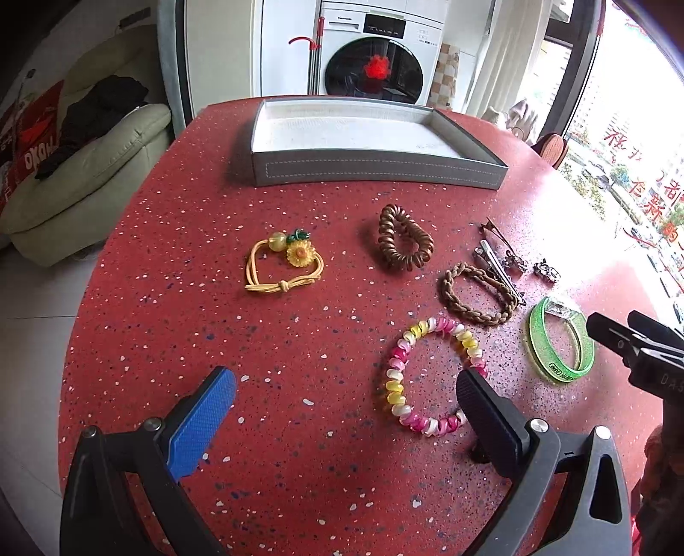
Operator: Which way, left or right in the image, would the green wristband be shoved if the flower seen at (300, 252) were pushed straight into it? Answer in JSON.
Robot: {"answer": "right"}
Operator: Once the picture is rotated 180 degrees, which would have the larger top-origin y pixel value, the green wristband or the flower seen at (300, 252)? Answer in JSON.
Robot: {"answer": "the flower"}
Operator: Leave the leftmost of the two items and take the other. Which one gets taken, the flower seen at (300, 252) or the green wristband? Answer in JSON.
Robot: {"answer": "the green wristband"}
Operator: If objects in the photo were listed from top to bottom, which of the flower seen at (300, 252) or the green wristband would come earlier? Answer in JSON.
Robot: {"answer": "the flower"}
